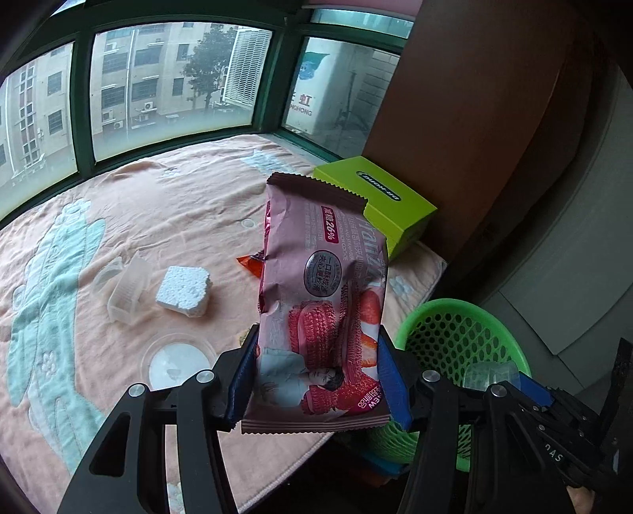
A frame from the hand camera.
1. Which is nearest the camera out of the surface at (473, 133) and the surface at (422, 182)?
the surface at (473, 133)
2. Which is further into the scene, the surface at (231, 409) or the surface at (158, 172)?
the surface at (158, 172)
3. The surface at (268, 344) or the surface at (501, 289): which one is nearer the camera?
the surface at (268, 344)
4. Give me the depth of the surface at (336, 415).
roughly 3.9 inches
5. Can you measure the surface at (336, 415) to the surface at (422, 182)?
roughly 18.5 inches
